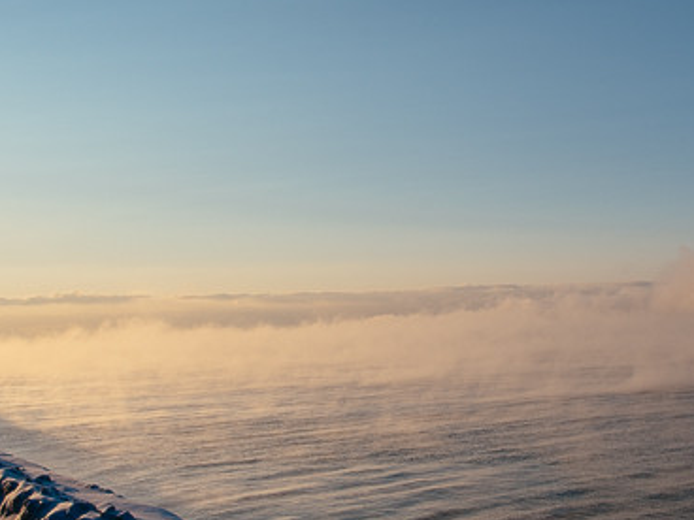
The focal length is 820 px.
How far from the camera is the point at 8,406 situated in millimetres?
54578

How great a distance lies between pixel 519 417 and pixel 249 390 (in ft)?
84.5

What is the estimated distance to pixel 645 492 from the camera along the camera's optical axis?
1889 centimetres

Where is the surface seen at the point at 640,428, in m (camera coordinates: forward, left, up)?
(31.19, -11.54, -6.73)

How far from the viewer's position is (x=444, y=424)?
114ft

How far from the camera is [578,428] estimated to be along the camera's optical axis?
32074mm

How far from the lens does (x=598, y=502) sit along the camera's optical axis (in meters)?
18.1

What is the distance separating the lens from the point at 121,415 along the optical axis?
149ft

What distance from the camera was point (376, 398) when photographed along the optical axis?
162 feet

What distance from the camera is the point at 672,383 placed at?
52824 millimetres

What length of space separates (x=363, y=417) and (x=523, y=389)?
18.3 metres

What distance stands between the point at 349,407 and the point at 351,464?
1876 cm

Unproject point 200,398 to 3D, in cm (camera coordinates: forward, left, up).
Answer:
(5311, 924, -917)

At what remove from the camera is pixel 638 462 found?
921 inches

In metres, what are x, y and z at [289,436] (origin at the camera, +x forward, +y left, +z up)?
(32.78, 2.22, -7.21)
